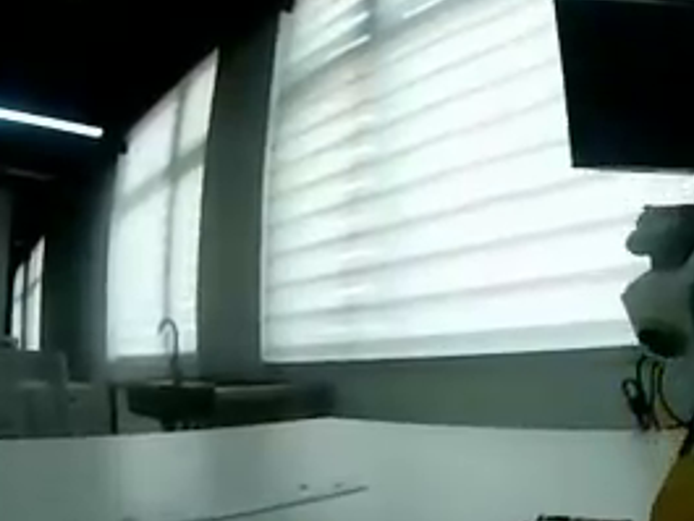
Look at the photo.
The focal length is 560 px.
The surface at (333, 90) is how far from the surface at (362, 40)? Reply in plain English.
Around 0.22 m.
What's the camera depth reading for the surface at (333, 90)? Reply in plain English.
Close to 2.05 m.
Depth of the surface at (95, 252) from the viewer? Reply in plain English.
4.13 m from the camera.
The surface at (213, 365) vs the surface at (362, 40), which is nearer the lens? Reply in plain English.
That would be the surface at (362, 40).
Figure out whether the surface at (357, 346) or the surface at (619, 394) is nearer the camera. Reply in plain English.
That would be the surface at (619, 394).
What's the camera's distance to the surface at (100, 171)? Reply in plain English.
4.23 m from the camera.
